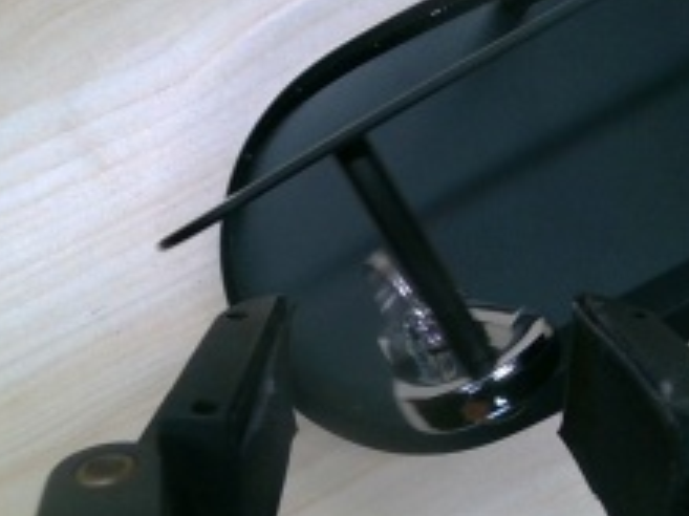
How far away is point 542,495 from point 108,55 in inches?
9.65

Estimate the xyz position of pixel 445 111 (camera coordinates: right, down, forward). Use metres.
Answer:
(0.038, -0.055, 0.261)

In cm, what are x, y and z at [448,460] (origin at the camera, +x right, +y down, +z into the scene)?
(4.3, 8.5, 27.9)

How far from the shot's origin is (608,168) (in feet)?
0.881

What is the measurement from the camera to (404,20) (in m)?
0.256

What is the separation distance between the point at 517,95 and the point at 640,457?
20.6 cm

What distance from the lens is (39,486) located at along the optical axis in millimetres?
268

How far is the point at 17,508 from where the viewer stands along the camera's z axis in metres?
0.268

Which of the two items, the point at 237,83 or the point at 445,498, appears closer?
the point at 237,83

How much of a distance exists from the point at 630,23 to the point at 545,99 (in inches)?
1.68

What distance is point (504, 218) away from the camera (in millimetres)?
268

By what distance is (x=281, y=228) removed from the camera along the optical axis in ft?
0.859

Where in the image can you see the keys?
(413, 344)

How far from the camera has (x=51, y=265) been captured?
0.848 ft

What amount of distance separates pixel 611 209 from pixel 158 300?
0.181 metres

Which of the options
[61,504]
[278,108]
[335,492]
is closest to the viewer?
[61,504]

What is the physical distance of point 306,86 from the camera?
254mm
